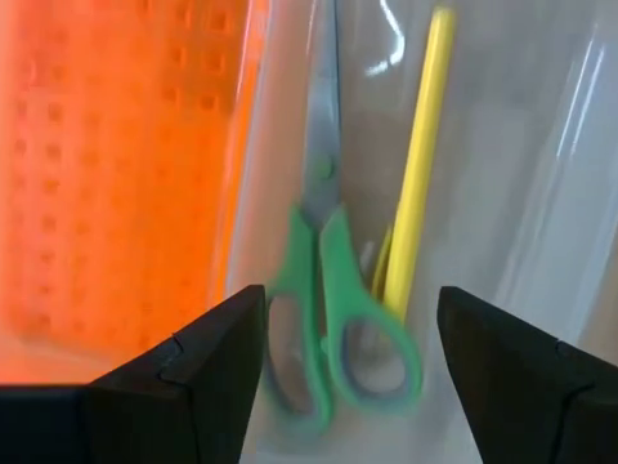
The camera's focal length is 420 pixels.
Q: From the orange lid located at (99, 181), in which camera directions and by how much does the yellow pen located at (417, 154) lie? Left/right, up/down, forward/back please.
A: Right 141 mm / up 8 mm / back 20 mm.
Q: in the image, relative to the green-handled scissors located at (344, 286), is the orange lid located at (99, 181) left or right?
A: Left.
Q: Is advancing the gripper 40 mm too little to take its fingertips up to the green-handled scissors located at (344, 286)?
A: Yep.
